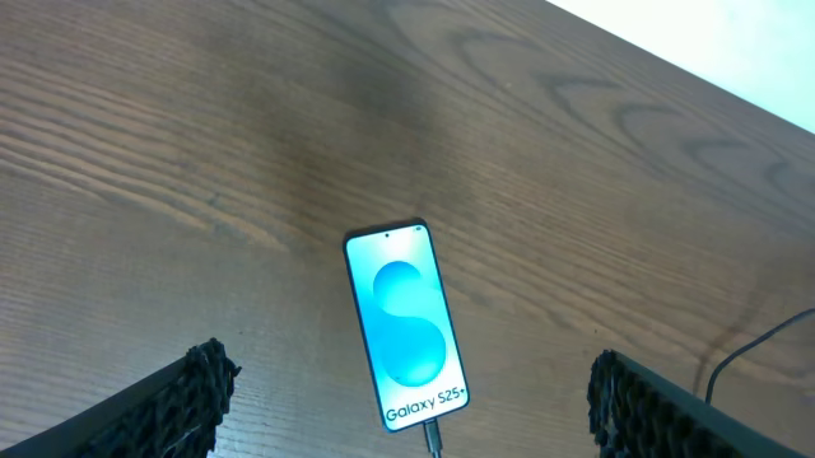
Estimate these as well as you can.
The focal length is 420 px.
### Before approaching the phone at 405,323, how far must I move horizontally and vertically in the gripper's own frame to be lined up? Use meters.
Move the gripper 0.004 meters to the left and 0.144 meters down.

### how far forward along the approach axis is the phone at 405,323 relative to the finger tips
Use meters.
0.197 meters or so.

